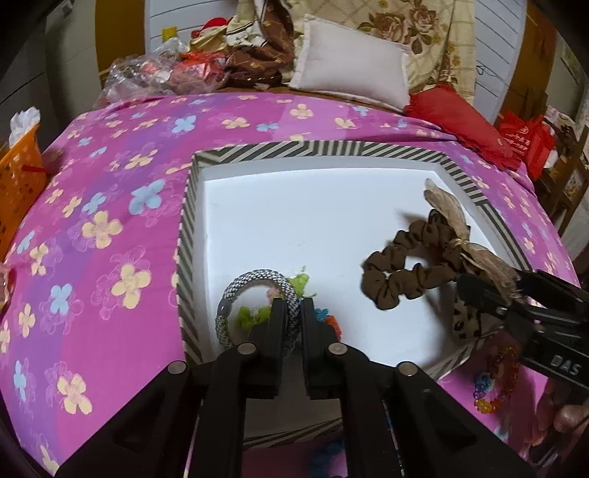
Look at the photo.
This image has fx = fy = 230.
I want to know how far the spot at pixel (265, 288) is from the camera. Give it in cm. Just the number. 15.2
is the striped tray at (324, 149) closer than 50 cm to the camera yep
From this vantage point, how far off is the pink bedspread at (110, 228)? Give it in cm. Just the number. 16.3
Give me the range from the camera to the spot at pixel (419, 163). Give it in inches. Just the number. 10.5
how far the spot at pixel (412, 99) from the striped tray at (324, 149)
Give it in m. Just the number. 0.644
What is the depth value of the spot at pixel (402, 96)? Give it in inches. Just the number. 22.2
